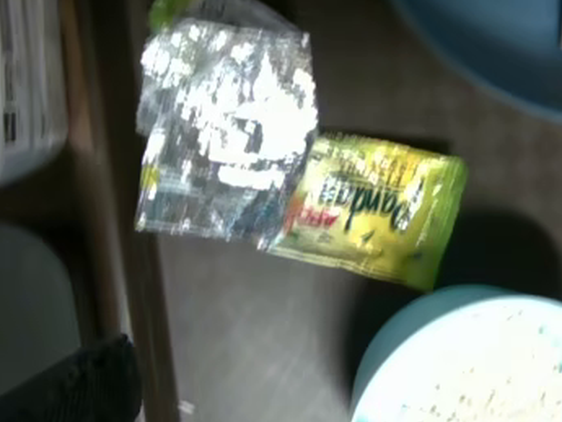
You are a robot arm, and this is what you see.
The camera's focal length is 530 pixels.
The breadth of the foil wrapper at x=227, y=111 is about 64 millimeters.
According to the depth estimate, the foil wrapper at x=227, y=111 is 193 millimeters from the camera.
